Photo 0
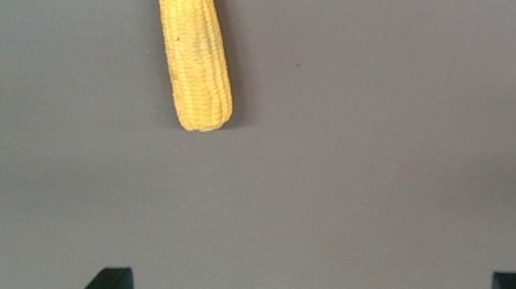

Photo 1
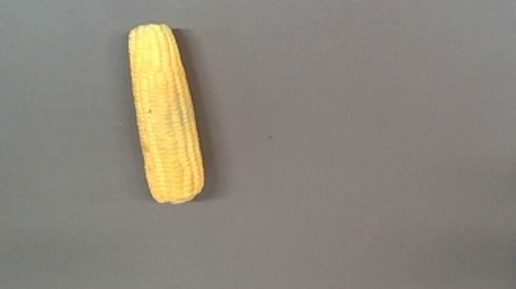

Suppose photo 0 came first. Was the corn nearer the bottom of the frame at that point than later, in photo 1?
no
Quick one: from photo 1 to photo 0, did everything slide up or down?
up
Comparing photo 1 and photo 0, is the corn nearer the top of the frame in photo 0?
yes
